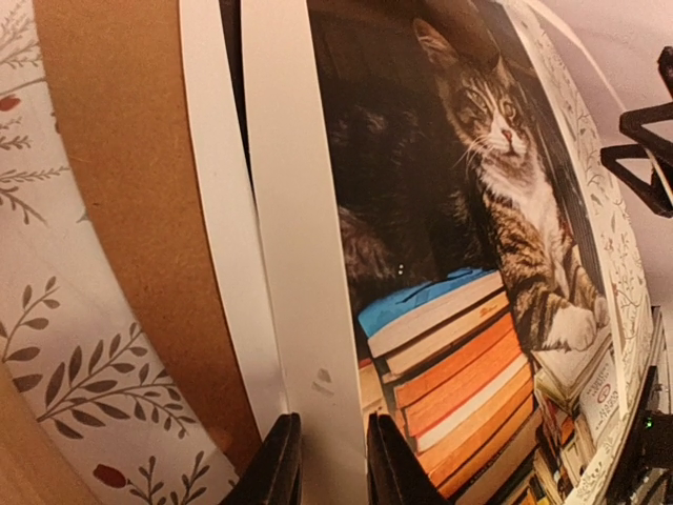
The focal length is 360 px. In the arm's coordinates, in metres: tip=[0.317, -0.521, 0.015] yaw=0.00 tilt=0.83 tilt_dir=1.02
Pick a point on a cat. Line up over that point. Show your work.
Cat: at (559, 309)
Spot straight below the gripper: (330, 427)
Gap right in the image ~ 0.161 m
Gap up in the image ~ 0.035 m
Image right, in the arm's axes = (cos(yaw), sin(yaw)) = (cos(0.00), sin(0.00)) = (1.000, 0.000)
Image up, in the arm's axes = (-sin(yaw), cos(yaw)) = (0.000, 1.000)
Move = gap right * image right + gap up * image up = 0.161 * (1.000, 0.000) + 0.035 * (0.000, 1.000) = (0.161, 0.035) m
Target = tip + move = (0.317, -0.521) + (0.161, 0.035) = (0.478, -0.486) m
Distance to move = sqrt(0.161**2 + 0.035**2) = 0.165 m
Lined up to begin with (within 0.02 m)? 0.165 >= 0.02, so no
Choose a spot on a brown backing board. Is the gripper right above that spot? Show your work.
Brown backing board: at (110, 53)
Spot straight below the gripper: (330, 427)
Gap right in the image ~ -0.079 m
Gap up in the image ~ 0.113 m
Image right, in the arm's axes = (cos(yaw), sin(yaw)) = (cos(0.00), sin(0.00)) = (1.000, 0.000)
Image up, in the arm's axes = (-sin(yaw), cos(yaw)) = (0.000, 1.000)
Move = gap right * image right + gap up * image up = -0.079 * (1.000, 0.000) + 0.113 * (0.000, 1.000) = (-0.079, 0.113) m
Target = tip + move = (0.317, -0.521) + (-0.079, 0.113) = (0.238, -0.408) m
Distance to move = sqrt((-0.079)**2 + 0.113**2) = 0.138 m
Lined up (within 0.02 m)? 0.138 >= 0.02, so no
